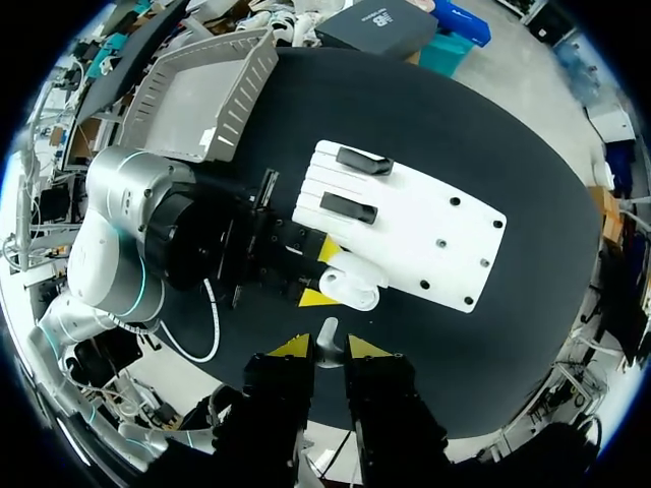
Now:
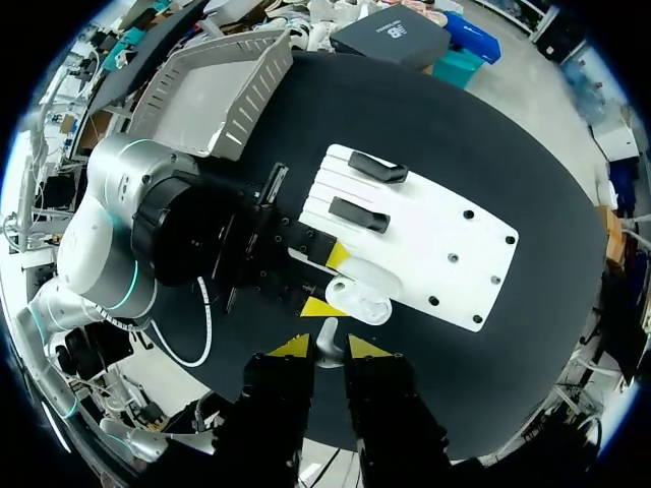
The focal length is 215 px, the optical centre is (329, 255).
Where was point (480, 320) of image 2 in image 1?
[471, 302]
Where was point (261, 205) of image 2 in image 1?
[257, 209]
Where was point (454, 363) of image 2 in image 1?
[448, 343]
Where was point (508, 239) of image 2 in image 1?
[495, 223]
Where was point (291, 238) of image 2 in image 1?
[285, 237]
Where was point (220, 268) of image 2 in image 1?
[224, 269]
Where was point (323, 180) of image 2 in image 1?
[314, 176]
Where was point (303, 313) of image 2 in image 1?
[301, 304]
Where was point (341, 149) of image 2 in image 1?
[329, 145]
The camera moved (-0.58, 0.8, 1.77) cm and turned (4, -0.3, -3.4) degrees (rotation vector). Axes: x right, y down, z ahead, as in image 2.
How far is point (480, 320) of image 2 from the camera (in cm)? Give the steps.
In image 1: (471, 302)
Lens distortion: too large to triangulate
Estimated depth ~ 23.4 cm
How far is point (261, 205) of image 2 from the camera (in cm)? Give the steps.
In image 1: (257, 209)
Lens distortion: small
Without the rotation = (257, 209) rotated by (-4, 0.3, 3.4) degrees = (262, 220)
Parallax in y = 220 - 205 = 15 px
Pixels from centre = 220 - 255 = -35 px
Depth = (focal length * move down - pixels from centre * move ahead) / parallax = (215 * 0.8 - (-35) * 1.77) / 15 = (172 - (-61.95)) / 15 = 233.95 / 15 = 15.6 cm
